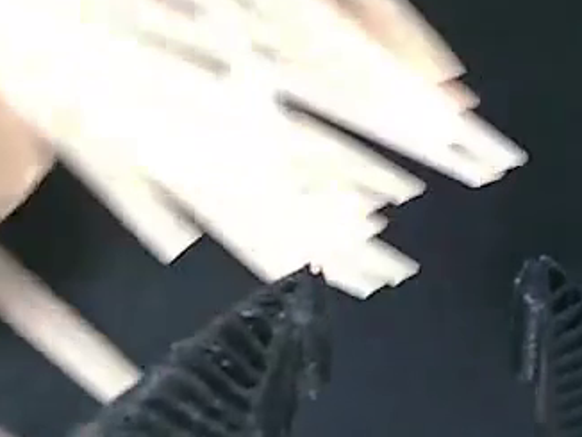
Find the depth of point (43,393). 23.3 cm
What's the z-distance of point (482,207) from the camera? 23.5 cm
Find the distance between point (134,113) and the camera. 21.9 cm
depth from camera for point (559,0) 22.5 cm
